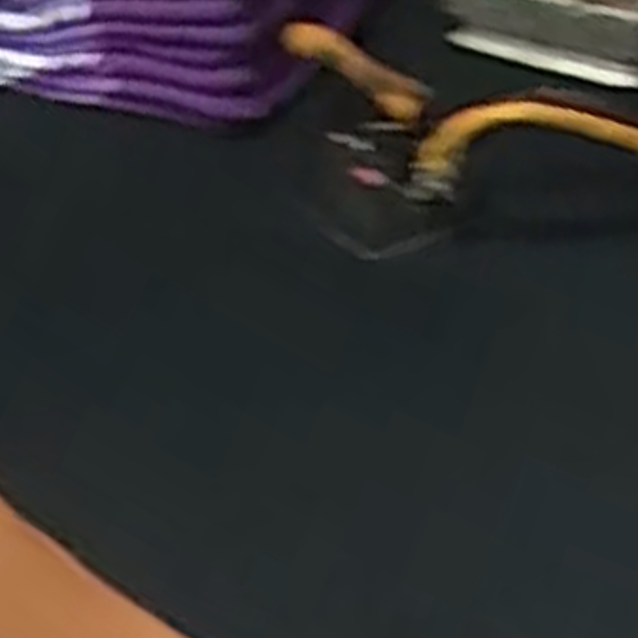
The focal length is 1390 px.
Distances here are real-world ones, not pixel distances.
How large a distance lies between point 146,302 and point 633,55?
0.481m

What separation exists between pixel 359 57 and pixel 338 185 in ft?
0.354

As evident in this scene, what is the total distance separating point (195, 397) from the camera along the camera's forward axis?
1.215 m

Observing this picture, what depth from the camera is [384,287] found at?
1111 millimetres

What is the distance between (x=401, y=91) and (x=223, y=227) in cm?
22.3

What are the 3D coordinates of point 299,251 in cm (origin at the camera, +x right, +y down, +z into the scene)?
(-1.6, -5.5, 113.8)

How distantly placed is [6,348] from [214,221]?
0.774ft

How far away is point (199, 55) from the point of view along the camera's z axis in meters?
1.159

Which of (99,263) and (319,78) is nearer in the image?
(319,78)

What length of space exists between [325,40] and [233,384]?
0.310m

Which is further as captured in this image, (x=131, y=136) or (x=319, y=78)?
(x=131, y=136)

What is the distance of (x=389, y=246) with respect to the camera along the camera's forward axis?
109.2cm

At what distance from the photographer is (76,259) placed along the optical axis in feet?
4.052

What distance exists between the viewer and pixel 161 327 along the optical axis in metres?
1.210

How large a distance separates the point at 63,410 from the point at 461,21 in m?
0.515

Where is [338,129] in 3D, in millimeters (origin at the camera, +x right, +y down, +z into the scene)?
(16, -149, 1092)

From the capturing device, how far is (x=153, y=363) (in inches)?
48.16

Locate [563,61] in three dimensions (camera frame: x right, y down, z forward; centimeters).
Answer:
(22.6, -23.9, 127.3)

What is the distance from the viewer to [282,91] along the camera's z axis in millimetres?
1119

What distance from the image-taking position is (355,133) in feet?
3.543

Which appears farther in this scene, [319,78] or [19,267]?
[19,267]
